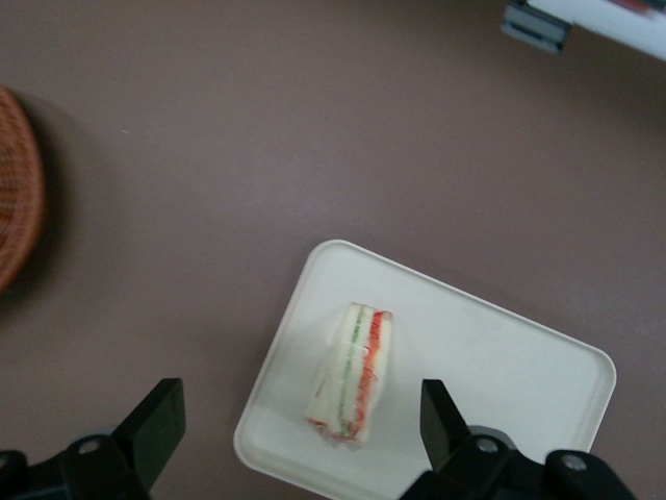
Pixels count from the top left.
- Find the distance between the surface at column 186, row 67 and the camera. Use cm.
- 44.4 cm
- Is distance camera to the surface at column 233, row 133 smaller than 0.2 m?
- no
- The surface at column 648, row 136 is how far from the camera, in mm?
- 470 mm
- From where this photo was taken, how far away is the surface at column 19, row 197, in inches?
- 16.3 in
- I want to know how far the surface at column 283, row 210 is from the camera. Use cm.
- 44.8 cm
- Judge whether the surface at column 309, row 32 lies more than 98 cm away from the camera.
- no
